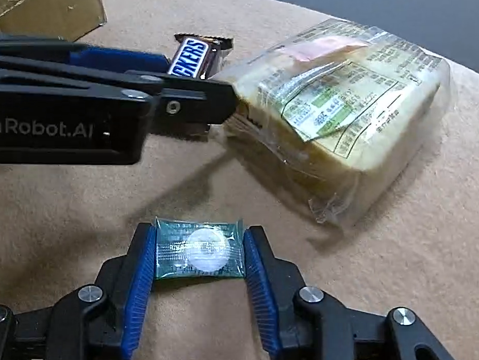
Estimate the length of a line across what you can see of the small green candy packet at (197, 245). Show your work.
True size: about 2.3 cm
Opposite edges: (197, 222), (198, 279)
Size in pixels = sqrt((198 - 197)^2 + (279 - 222)^2) = 57 px
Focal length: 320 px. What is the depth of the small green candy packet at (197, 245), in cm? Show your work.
Distance from the camera = focal length * true size / size in pixels = 320 * 2.3 / 57 = 12.9 cm
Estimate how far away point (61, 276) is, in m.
0.126
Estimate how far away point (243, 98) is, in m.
0.134
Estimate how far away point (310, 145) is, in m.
0.109
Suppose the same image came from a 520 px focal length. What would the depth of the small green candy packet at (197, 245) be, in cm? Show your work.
Distance from the camera = focal length * true size / size in pixels = 520 * 2.3 / 57 = 21.0 cm
